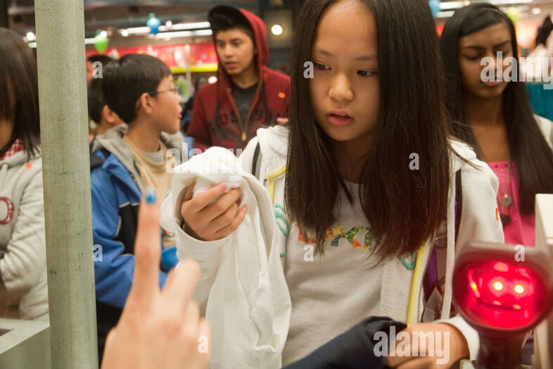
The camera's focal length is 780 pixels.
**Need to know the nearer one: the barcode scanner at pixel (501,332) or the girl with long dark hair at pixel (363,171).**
The barcode scanner.

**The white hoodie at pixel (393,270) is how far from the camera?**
0.925 meters.

